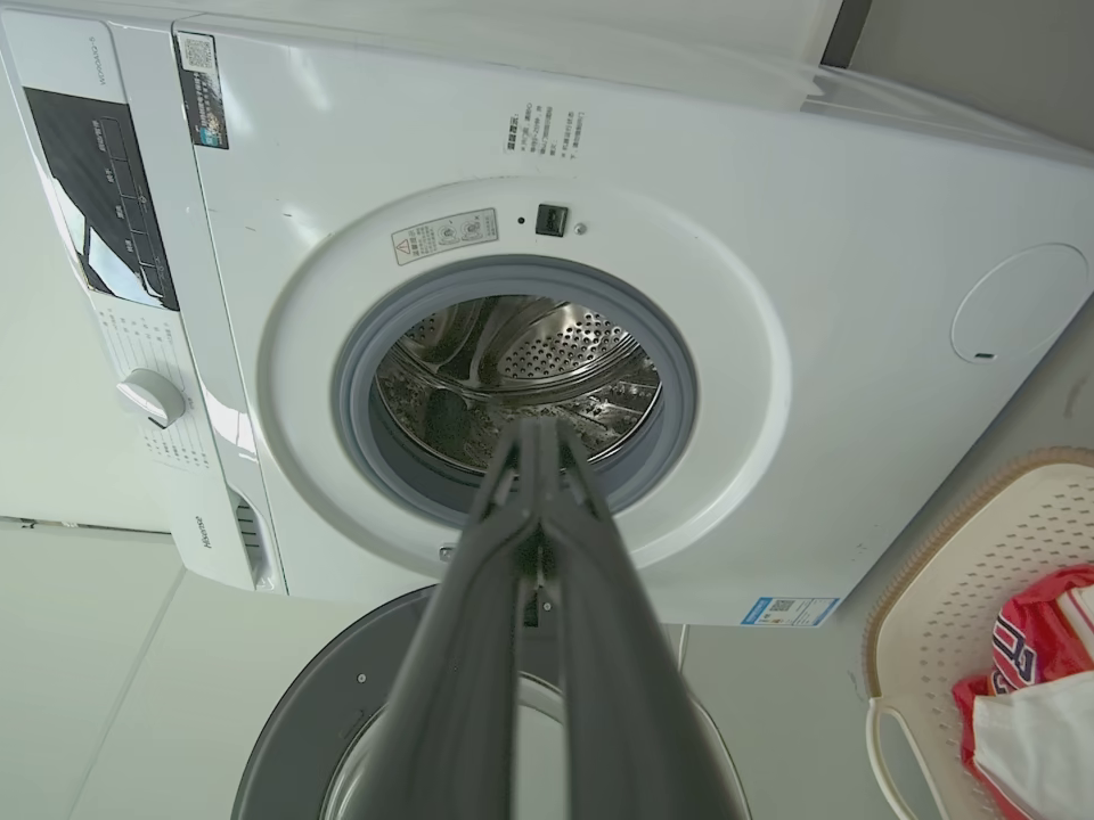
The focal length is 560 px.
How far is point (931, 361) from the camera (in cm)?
47.8
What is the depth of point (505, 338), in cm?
91.2
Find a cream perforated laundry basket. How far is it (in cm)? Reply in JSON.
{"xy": [1064, 510], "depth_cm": 40.0}
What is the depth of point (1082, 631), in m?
0.399
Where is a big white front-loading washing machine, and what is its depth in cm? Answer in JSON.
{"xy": [437, 223], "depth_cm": 41.0}
